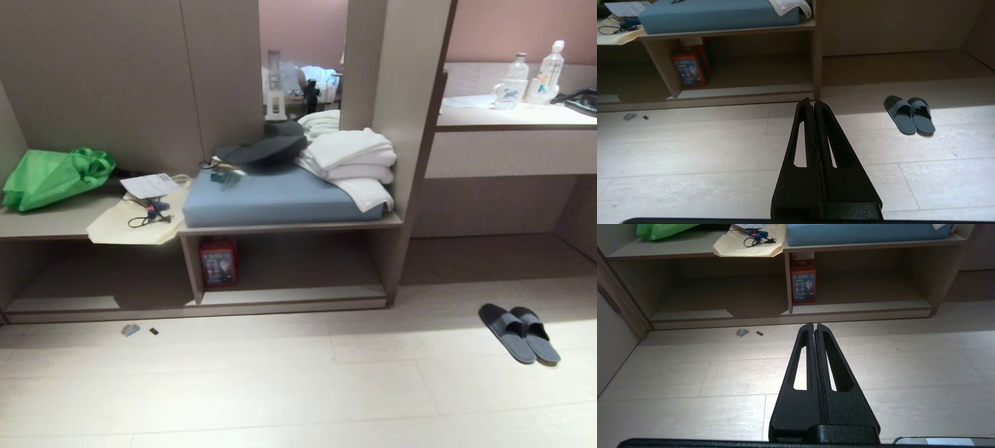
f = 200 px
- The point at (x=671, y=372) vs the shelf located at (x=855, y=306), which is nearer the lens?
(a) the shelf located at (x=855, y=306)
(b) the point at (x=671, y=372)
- (b)
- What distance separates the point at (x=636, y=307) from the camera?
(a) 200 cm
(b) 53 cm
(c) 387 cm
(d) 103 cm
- (d)
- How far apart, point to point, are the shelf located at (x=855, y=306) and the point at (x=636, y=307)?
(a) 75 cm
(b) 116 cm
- (b)
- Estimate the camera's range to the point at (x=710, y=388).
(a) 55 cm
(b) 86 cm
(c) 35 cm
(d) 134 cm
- (b)
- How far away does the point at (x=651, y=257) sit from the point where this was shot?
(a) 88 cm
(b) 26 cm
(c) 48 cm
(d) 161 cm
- (a)
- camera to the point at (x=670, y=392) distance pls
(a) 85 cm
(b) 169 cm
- (a)
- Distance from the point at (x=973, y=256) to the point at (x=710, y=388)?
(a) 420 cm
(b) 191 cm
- (b)
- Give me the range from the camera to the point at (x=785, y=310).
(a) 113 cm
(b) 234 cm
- (a)
